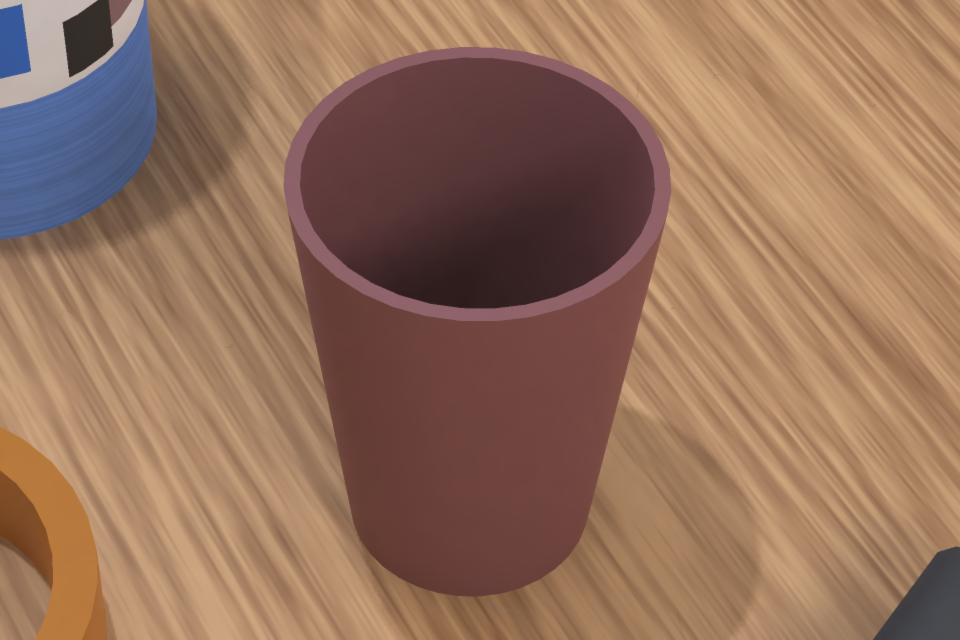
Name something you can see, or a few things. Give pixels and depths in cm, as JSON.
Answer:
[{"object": "cup", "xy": [474, 226], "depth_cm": 55.7}]

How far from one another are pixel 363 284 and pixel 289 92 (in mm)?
179

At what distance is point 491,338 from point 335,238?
0.194ft

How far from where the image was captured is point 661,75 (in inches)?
26.24

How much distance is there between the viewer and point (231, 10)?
0.679 m

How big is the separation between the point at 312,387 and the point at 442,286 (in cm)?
4.8

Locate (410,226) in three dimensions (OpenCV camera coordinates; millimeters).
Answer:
(-14, -19, 553)

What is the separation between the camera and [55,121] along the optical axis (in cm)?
60.7

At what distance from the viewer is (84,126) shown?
614 millimetres

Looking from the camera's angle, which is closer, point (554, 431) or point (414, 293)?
point (554, 431)

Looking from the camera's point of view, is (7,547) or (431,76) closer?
(431,76)

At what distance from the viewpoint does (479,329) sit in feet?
1.597

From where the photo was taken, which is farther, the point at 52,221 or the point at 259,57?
the point at 259,57

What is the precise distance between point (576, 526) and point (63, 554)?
0.103 meters

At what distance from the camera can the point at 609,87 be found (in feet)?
1.723

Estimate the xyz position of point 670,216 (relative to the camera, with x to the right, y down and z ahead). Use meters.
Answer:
(0.043, -0.024, 0.635)

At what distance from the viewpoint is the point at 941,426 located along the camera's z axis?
0.594 m

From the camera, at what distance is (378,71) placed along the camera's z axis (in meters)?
0.527
